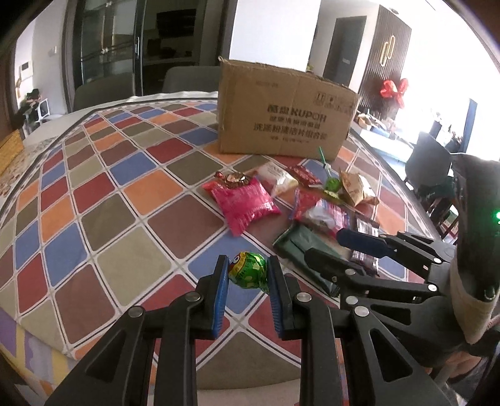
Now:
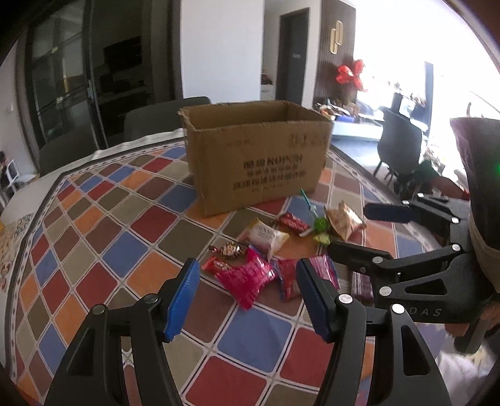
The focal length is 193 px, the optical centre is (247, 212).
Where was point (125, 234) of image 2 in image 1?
[139, 154]
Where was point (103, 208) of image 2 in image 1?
[126, 134]
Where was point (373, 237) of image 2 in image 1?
[383, 216]
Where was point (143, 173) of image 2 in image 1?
[173, 115]
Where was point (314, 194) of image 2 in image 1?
[332, 163]
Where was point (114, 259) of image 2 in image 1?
[120, 171]
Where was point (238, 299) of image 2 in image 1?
[229, 221]
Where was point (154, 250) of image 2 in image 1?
[161, 169]
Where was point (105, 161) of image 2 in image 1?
[138, 104]
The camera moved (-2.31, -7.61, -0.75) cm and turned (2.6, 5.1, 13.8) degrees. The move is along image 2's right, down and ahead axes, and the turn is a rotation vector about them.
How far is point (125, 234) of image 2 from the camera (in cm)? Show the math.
Match in image 1: (139, 154)
Lens distortion: too large to triangulate
Depth ≈ 28.0 cm
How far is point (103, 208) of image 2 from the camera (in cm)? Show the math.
Match in image 1: (126, 134)
Lens distortion: too large to triangulate
Depth ≈ 32.5 cm
